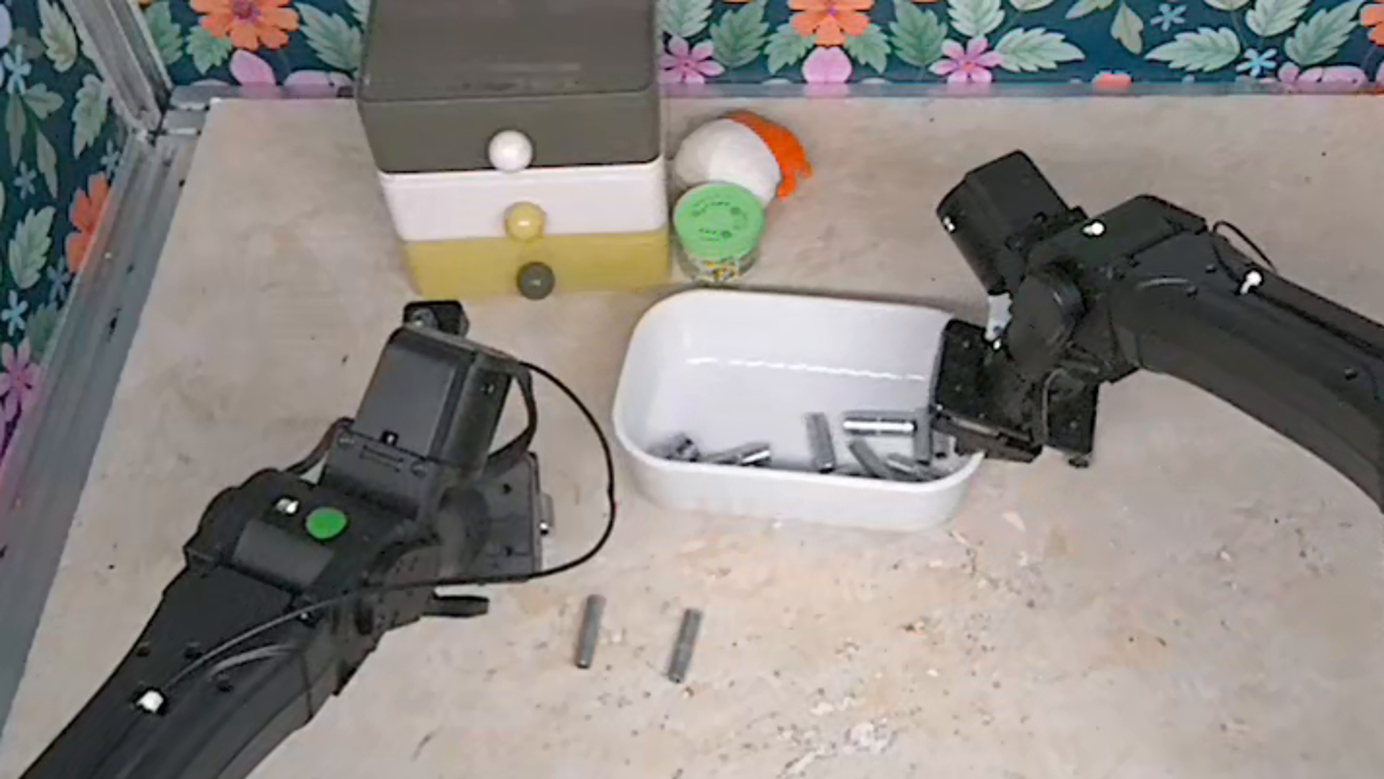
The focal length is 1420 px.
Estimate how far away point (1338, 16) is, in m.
1.212
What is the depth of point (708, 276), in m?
1.084
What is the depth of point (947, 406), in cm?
85.4
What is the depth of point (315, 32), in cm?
121.5
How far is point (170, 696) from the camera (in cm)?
49.8
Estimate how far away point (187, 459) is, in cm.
100.9
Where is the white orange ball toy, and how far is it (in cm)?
(745, 150), 110.9 cm
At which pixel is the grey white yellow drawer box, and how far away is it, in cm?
(512, 88), 94.2 cm
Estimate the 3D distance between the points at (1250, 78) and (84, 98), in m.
1.001
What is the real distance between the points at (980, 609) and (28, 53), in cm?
82.9
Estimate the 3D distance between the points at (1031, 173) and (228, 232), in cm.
67.1
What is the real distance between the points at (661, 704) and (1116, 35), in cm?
67.7
